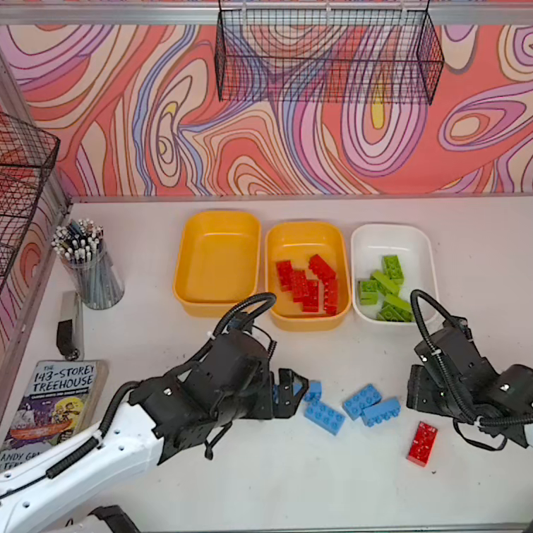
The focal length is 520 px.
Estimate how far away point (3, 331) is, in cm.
102.8
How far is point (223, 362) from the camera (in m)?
0.605
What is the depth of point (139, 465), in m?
0.521
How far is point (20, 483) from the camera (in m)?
0.449
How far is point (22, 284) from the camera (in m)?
1.106
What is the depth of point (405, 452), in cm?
84.5
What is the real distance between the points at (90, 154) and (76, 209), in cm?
14.1
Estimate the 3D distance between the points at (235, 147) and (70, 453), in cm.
82.0
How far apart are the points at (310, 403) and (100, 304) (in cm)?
45.9
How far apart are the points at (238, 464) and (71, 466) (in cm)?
42.9
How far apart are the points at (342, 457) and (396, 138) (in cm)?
69.3
